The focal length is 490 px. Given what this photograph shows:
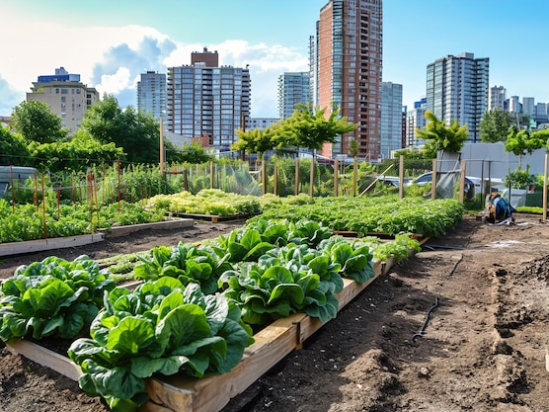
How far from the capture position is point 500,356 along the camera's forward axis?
11.1ft

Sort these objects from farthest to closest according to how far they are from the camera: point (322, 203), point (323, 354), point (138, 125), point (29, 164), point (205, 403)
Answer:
1. point (138, 125)
2. point (29, 164)
3. point (322, 203)
4. point (323, 354)
5. point (205, 403)

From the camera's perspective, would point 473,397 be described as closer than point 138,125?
Yes

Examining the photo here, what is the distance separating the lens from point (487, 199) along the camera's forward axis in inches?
568

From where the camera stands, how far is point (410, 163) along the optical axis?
30.0 m

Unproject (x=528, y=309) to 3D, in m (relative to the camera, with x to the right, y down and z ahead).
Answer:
(2.36, 0.96, 4.60)

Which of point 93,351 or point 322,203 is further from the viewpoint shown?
point 322,203

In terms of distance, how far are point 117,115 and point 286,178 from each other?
54.7ft

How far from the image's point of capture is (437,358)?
11.4 feet

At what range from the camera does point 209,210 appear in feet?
44.7

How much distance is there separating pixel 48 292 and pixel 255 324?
1.42 metres

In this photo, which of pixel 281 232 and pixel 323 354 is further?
pixel 281 232

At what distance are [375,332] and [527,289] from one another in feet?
8.17

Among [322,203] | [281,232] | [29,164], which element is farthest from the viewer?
[29,164]

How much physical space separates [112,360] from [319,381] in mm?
1270

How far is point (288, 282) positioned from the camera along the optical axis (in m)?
3.54

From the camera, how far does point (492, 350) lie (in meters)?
3.55

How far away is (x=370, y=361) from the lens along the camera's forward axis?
3.17m

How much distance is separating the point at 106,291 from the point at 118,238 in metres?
6.54

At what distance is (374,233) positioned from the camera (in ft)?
30.3

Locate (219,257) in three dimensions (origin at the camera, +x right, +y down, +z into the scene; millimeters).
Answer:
(-505, 473, 4490)

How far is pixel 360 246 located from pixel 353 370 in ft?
6.98

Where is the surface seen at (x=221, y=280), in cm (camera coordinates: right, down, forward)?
(-42, 59, 386)
